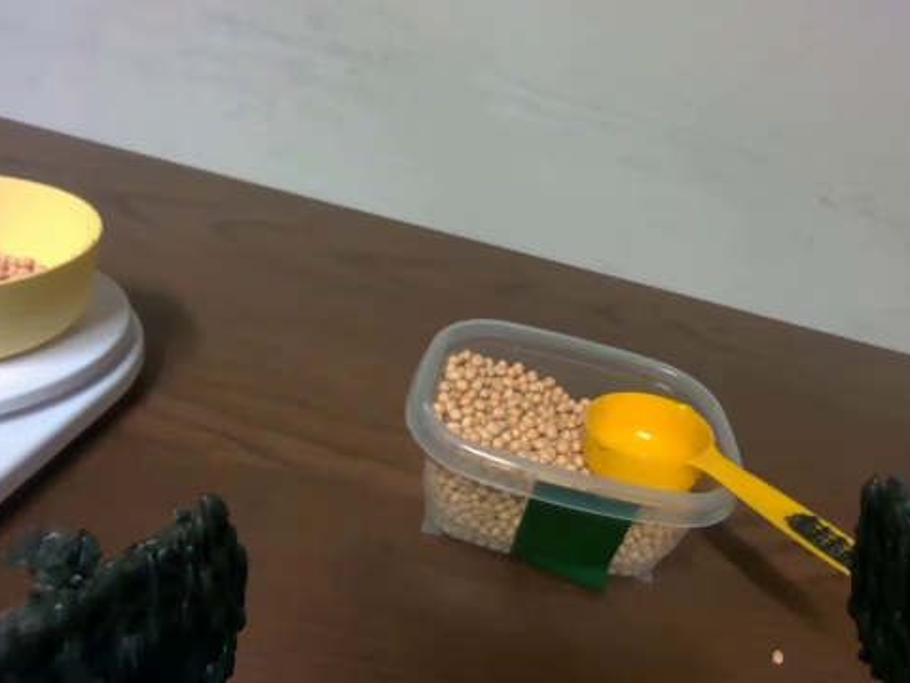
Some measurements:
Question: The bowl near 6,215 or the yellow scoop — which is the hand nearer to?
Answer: yellow scoop

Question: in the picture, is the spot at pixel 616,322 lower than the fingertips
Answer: no

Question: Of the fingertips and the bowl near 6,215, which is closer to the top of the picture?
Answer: the bowl near 6,215

